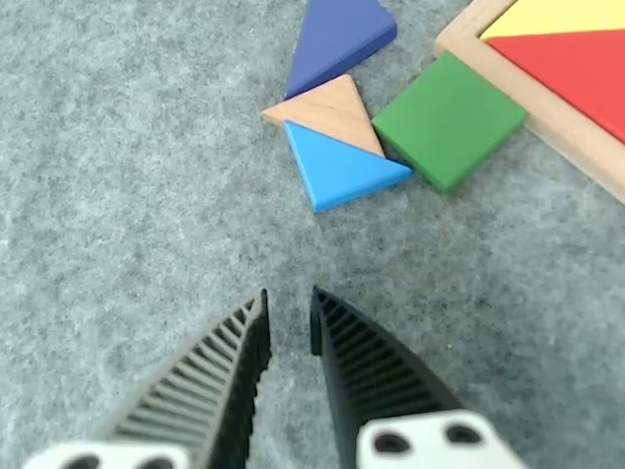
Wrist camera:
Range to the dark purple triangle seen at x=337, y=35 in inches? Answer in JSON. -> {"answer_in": 6.3}
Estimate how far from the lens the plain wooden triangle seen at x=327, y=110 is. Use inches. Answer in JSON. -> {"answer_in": 6.1}
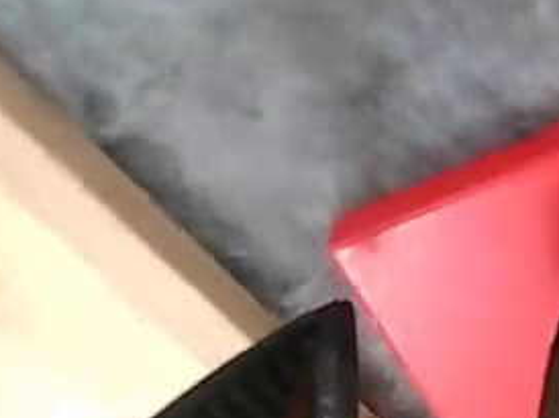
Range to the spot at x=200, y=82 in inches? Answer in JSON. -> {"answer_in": 5.3}
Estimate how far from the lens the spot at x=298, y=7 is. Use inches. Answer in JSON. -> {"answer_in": 5.0}
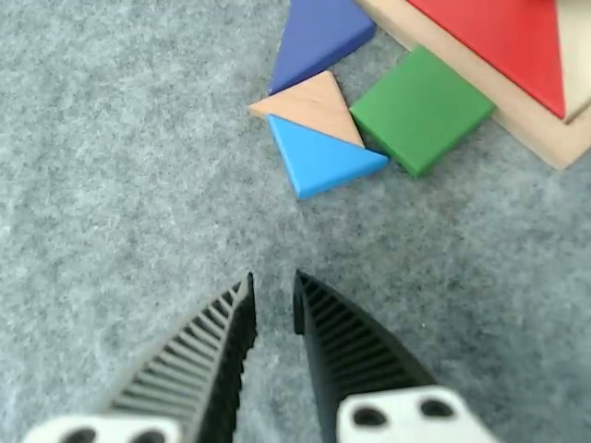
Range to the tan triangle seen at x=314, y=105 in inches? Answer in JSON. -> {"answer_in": 6.1}
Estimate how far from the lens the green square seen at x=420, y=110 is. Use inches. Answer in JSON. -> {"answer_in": 5.7}
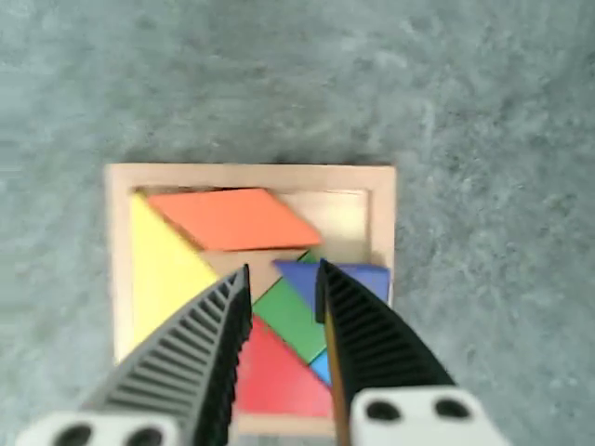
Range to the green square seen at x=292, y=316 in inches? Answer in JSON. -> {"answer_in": 7.0}
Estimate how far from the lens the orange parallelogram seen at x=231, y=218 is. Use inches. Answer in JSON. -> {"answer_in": 7.1}
